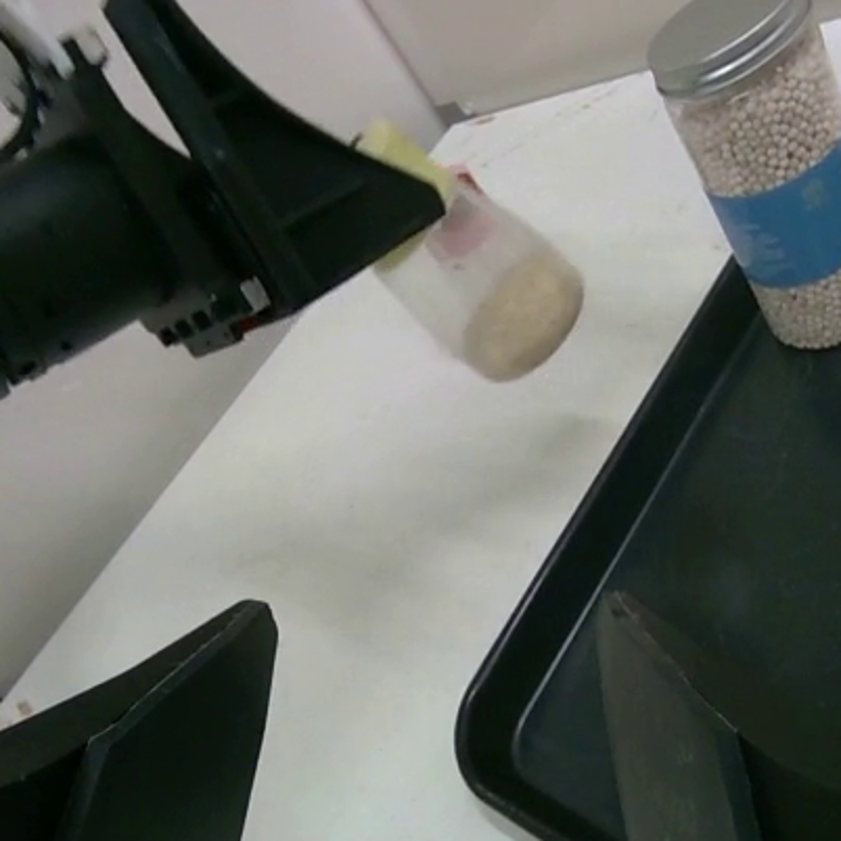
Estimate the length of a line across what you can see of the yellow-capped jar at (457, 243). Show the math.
Physical span ≈ 5.3 cm
Opposite edges: (406, 306), (492, 201)
Span in pixels = √((492 - 406)² + (306 - 201)²) = 136 px
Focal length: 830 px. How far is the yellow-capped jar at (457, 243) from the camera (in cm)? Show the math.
Depth = focal length × physical span / span in pixels = 830 × 5.3 / 136 = 32.3 cm
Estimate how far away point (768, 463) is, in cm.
35.8
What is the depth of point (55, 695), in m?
0.612
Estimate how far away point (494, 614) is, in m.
0.402
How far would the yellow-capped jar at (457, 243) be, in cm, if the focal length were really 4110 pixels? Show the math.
Depth = focal length × physical span / span in pixels = 4110 × 5.3 / 136 = 160.2 cm
